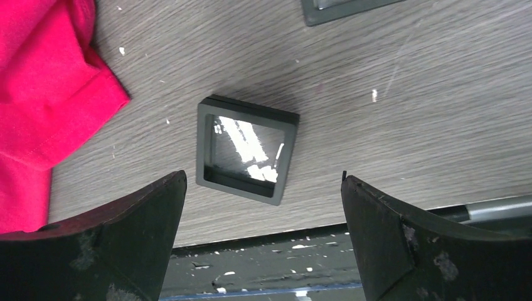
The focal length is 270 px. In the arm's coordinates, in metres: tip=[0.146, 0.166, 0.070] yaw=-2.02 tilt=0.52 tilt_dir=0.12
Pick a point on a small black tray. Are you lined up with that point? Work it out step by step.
Small black tray: pixel (246, 149)
Spot straight below the gripper: (282, 148)
Offset right in the picture ~ -0.032 m
Offset up in the picture ~ -0.012 m
Picture right, in the arm's axes = (cos(yaw), sin(yaw)) = (cos(-2.02), sin(-2.02)) = (-0.434, -0.901)
Picture up, in the arm's axes = (-sin(yaw), cos(yaw)) = (0.901, -0.434)
Move = offset right * picture right + offset up * picture up = -0.032 * (-0.434, -0.901) + (-0.012) * (0.901, -0.434) = (0.003, 0.034) m
New position = tip + move = (0.146, 0.166) + (0.003, 0.034) = (0.149, 0.200) m
Length of the move = sqrt(0.003**2 + 0.034**2) = 0.034 m
Lined up (within 0.02 m)? 0.034 >= 0.02, so no
